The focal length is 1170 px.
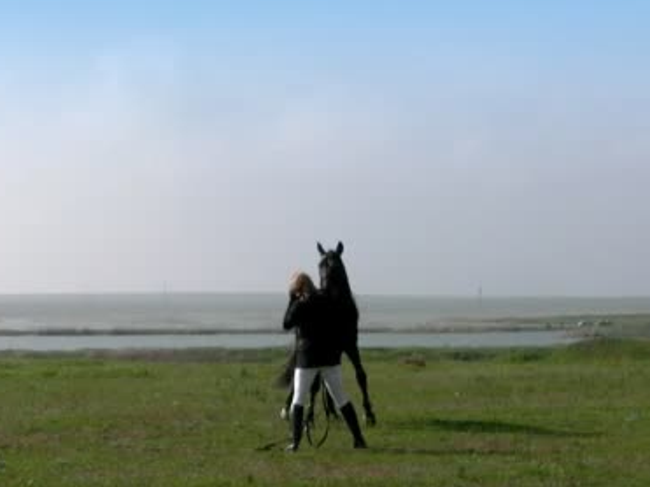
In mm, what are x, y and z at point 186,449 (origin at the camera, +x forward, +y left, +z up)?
(15672, 1865, -2774)

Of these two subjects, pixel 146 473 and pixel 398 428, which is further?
pixel 398 428

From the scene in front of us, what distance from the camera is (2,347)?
74.1 meters

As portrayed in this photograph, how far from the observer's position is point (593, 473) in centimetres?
1303

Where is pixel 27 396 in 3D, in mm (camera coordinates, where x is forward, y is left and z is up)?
(24628, 6333, -3262)

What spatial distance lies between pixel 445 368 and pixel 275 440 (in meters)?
20.5

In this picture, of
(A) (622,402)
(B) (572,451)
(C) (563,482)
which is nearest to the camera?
(C) (563,482)

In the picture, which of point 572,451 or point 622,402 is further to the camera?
point 622,402

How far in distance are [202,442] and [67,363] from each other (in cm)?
2766

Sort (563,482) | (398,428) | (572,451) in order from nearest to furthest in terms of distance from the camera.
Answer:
(563,482), (572,451), (398,428)

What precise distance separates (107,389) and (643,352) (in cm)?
2255

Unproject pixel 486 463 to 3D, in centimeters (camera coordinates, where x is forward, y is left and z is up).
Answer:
(1390, -191, -261)

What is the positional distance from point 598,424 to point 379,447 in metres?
4.21

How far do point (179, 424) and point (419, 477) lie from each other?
6602mm

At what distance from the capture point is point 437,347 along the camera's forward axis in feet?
211

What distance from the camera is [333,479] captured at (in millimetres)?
12729

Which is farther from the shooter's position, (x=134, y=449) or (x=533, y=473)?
(x=134, y=449)

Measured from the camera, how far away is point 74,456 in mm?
14822

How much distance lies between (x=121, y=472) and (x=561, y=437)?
264 inches

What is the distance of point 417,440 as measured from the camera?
16.6 metres

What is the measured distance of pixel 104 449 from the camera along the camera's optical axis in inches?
616

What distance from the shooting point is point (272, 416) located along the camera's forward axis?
67.1ft

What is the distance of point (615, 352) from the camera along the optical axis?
43229 millimetres
